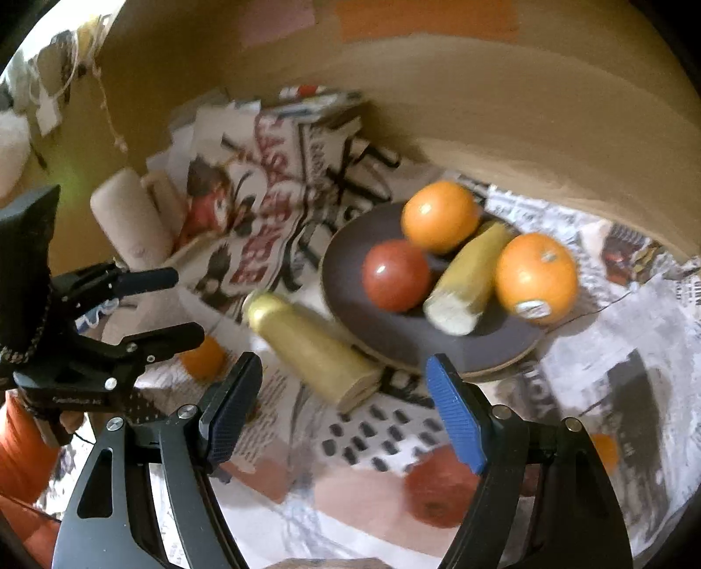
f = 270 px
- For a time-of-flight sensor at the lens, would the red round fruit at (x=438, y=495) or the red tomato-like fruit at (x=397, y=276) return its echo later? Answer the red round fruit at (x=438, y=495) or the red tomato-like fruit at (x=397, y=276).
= the red tomato-like fruit
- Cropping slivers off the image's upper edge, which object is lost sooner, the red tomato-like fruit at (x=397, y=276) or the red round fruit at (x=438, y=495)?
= the red tomato-like fruit
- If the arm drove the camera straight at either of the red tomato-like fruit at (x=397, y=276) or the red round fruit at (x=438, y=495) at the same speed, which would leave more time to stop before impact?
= the red tomato-like fruit
